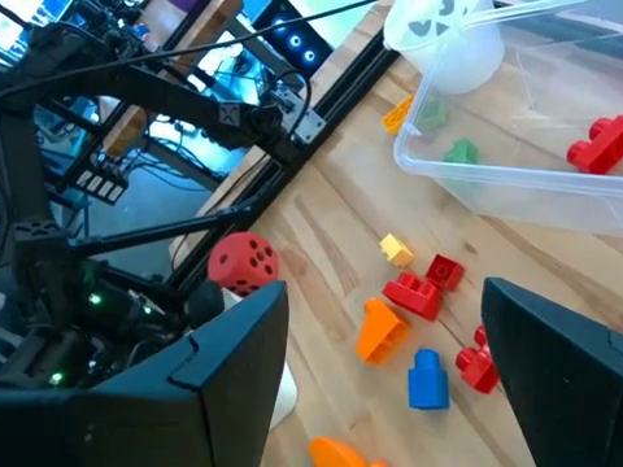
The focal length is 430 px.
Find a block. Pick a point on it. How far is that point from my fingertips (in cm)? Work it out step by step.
Where the fingertips would meet: at (394, 304), depth ≈ 10.9 cm
Block: at (426, 375), depth ≈ 43.3 cm
Forward = object depth − fingertip depth = 43.3 − 10.9 = 32.4 cm
Right of the fingertips ≈ 6.5 cm
Down from the fingertips ≈ 12.8 cm
Straight-line distance = √(forward² + right² + down²) = √(32.4² + 6.5² + 12.8²) = 35.4 cm
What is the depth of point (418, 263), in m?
0.53
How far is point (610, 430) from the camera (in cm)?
6.2
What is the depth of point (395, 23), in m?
0.60
